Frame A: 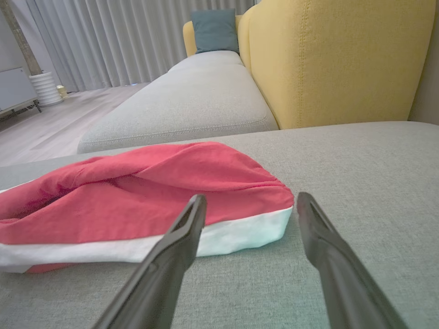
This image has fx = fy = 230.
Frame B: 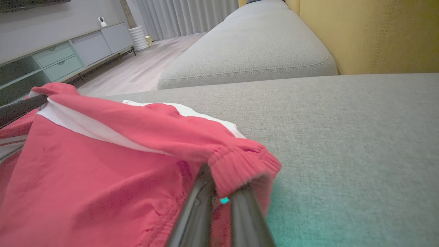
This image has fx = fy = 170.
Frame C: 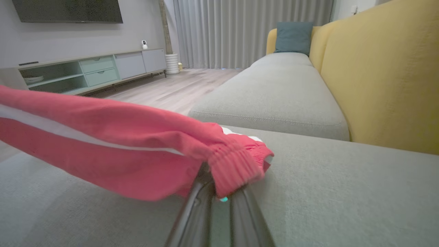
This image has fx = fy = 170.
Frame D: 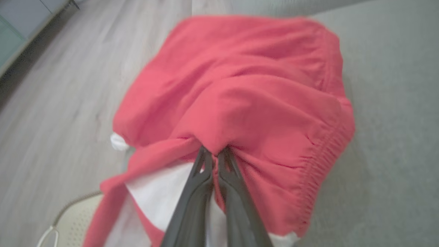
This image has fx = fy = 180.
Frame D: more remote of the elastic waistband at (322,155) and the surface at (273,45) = The surface at (273,45)
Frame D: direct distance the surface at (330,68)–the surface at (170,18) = 147.0 centimetres
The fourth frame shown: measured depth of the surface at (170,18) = 134.4 centimetres
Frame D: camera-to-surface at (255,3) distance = 45.8 centimetres
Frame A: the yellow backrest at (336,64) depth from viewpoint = 45.5 centimetres
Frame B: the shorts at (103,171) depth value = 15.8 centimetres
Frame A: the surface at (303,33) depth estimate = 45.6 centimetres
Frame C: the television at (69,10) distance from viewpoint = 180.4 centimetres
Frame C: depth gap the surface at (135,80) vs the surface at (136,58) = 58.5 centimetres
